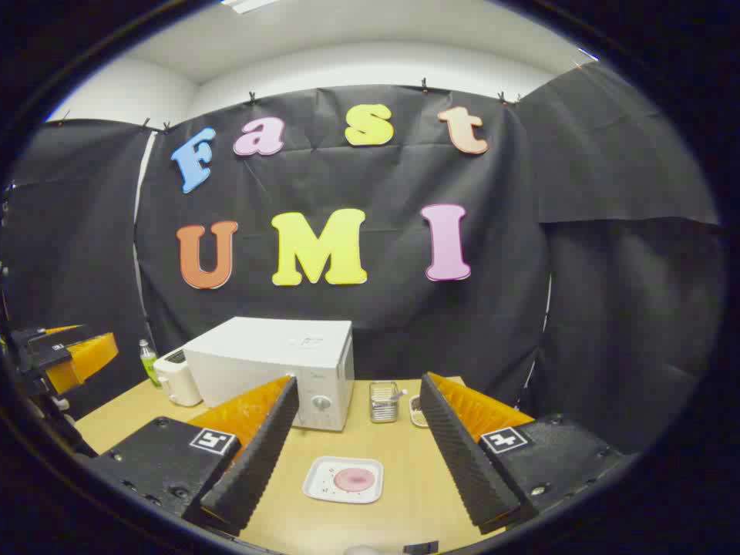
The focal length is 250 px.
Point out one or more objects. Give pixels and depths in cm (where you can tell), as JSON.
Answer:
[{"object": "white toaster", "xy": [178, 378], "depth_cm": 45.0}, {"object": "white microwave oven", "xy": [278, 366], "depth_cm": 46.3}, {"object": "small wire basket", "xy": [383, 401]}]

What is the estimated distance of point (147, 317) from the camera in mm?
744

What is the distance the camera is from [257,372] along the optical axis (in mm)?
468

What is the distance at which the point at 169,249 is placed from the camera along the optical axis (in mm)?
718

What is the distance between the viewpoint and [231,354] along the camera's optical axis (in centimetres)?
47.3

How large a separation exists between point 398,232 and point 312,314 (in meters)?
0.470

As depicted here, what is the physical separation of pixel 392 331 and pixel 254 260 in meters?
0.602

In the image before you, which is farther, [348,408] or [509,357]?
[509,357]

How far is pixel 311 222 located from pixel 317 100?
2.098 feet

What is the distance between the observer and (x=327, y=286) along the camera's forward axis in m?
0.885

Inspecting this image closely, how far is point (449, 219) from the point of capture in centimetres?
82.3

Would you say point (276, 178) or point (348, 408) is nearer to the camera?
point (348, 408)

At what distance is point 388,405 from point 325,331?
0.289 m

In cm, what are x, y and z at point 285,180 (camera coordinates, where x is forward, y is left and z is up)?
(83.4, 31.5, 42.4)

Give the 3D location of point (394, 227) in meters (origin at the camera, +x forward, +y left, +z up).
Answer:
(0.852, -0.088, 0.200)

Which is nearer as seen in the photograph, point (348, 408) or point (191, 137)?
point (348, 408)

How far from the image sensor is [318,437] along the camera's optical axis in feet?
1.559

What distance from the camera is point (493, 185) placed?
30.98 inches
